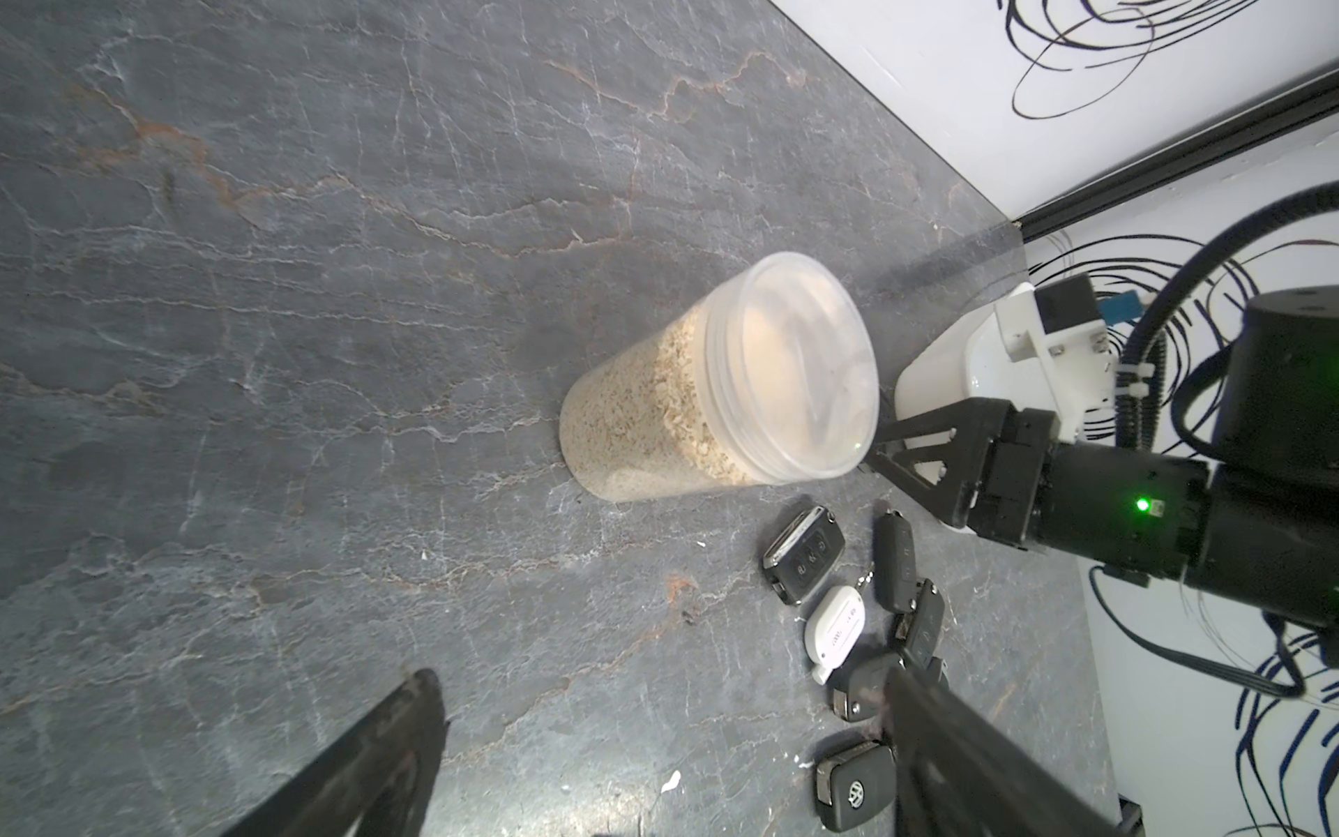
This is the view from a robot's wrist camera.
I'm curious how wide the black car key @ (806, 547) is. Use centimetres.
4 centimetres
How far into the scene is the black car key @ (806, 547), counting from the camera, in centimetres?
28 centimetres
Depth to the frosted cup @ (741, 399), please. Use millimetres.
121 millimetres
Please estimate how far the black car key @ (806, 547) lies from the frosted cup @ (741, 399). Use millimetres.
184 millimetres
